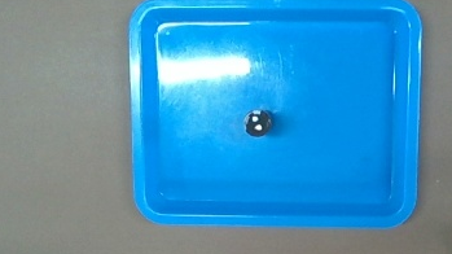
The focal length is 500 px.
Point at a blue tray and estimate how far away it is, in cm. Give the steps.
Pixel: (328, 66)
Endpoints: (132, 111), (418, 111)
Span in the image = 418 - 132 = 286 px
Physical span: about 33.1 cm
Distance from the camera = focal length * physical span / span in the image = 500 * 33.1 / 286 = 57.9 cm
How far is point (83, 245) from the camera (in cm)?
63.1
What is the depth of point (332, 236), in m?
0.623
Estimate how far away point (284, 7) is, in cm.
56.4
